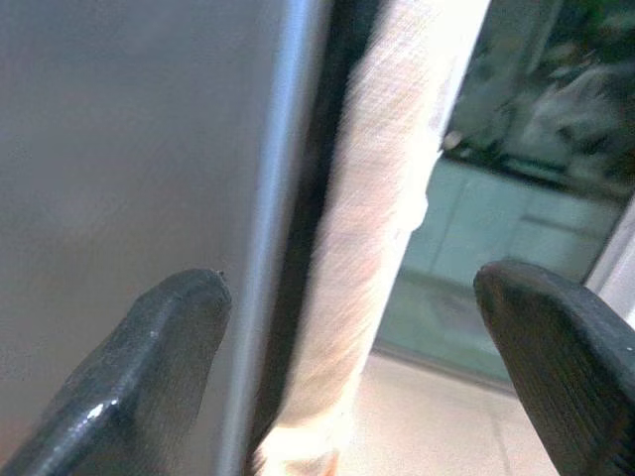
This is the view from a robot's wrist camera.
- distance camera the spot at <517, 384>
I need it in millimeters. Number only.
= 84
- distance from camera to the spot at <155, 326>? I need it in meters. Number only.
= 0.067
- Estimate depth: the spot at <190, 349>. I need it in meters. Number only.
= 0.078
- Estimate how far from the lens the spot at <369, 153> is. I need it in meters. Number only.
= 0.106
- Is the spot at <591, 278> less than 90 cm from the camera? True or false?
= false
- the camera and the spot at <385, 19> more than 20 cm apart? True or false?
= false
